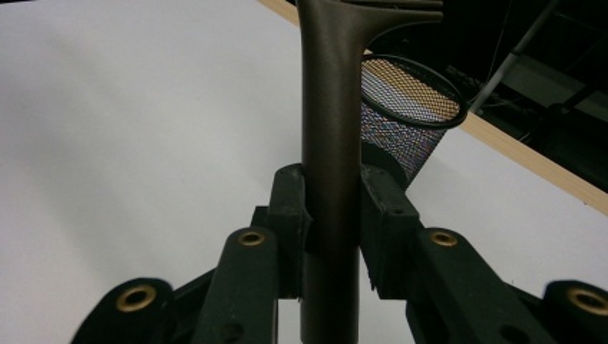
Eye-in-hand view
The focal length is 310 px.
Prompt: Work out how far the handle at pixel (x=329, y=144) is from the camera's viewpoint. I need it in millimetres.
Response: 77 millimetres

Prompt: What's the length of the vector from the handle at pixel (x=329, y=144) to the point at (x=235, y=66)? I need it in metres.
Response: 0.328 metres

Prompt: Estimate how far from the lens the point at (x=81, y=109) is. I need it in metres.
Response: 0.275 metres

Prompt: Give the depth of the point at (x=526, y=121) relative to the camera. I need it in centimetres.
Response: 170.0 centimetres

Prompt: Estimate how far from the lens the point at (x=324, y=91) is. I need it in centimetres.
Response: 7.7 centimetres

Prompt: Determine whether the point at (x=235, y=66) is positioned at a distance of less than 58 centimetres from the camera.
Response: yep

